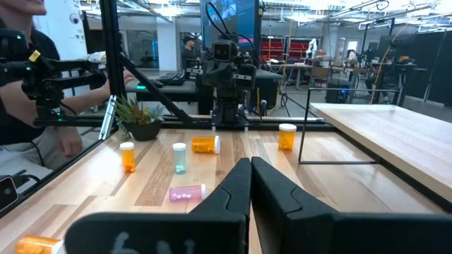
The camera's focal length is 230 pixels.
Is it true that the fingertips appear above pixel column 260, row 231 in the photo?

yes

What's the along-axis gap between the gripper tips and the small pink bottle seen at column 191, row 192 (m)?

about 0.261m

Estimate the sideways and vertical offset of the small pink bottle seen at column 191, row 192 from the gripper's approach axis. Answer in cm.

8.3cm left, then 20.8cm down

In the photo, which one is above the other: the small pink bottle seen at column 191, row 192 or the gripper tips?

the gripper tips

